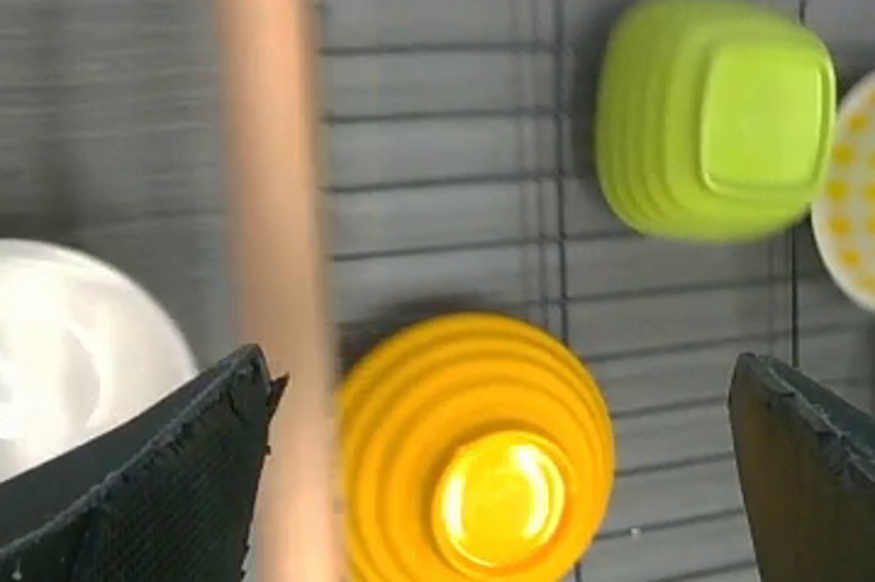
Input: Pushing the lime-green bowl at (x=715, y=118) from its right side in the image, would it travel toward the edge or the middle of the photo? Return JSON.
Output: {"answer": "the middle"}
Input: Would swinging the camera right bring the lime-green bowl at (x=715, y=118) closer to the middle of the image? Return JSON.
Output: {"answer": "yes"}
